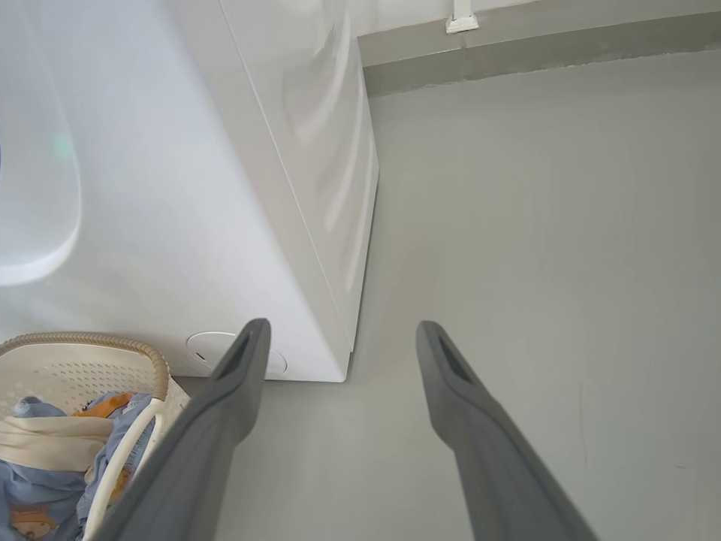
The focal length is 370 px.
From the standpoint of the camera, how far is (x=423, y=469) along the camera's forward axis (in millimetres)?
346

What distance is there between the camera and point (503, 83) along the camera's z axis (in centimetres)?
80.8

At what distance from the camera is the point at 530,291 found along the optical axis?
45.0 centimetres

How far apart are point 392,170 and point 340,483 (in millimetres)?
502

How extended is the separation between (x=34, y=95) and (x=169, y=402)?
0.809ft

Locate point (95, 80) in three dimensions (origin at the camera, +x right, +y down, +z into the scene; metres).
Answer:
(-0.126, -0.091, 0.164)

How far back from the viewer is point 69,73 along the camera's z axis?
6.36 inches

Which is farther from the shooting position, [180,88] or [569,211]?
[569,211]

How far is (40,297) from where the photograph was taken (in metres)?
0.332

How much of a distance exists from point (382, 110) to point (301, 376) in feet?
2.145

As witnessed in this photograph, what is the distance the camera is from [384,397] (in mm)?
397

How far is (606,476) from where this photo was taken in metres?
0.317

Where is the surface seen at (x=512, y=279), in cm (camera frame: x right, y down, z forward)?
(18.3, 1.1, 46.6)

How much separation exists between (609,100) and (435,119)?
301mm

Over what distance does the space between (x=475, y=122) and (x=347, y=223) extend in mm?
442

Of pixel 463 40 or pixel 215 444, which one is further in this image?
pixel 463 40

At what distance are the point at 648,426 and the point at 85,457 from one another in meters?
0.525

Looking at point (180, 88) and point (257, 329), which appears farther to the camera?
point (180, 88)

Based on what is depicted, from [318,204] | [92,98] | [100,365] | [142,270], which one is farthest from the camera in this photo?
[100,365]

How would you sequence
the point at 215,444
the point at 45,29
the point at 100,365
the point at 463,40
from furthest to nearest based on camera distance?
the point at 463,40 > the point at 100,365 > the point at 45,29 > the point at 215,444

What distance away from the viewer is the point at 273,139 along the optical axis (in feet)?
0.766

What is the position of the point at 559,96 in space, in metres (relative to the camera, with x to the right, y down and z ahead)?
(0.376, -0.331, 0.727)

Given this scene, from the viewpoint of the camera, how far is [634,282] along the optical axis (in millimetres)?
431
